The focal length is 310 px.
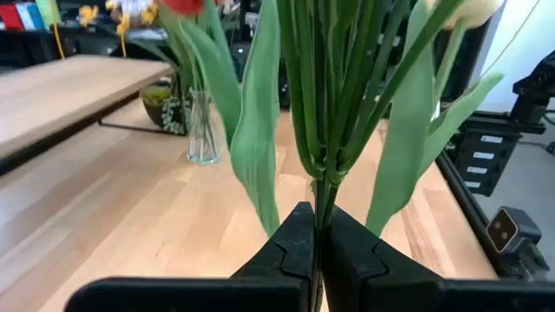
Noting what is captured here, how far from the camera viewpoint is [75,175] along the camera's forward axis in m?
0.492

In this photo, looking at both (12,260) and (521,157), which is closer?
(12,260)

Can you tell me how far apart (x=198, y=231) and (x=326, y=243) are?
0.340 metres

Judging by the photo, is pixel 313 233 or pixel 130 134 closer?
pixel 313 233

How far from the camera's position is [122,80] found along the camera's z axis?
1.505 ft

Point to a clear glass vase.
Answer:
(201, 131)

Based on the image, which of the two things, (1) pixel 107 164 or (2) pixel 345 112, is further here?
(1) pixel 107 164

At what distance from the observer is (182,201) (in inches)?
17.54

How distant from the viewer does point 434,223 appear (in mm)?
428

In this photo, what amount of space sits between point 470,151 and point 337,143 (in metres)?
0.804

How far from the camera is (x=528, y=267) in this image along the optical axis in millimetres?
330

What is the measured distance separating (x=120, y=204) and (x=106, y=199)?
0.026 metres

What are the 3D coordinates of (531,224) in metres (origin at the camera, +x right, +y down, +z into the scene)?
(0.292, 0.079, 0.345)

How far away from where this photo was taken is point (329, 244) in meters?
0.081

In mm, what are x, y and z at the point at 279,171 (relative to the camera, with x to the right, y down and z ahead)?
(3, 27, 532)

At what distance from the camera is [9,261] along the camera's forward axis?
33.9cm

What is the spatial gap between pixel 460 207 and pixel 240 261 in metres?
0.351

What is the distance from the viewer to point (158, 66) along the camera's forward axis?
53.9cm

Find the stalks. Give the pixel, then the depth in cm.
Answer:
(321,182), 8.9 cm
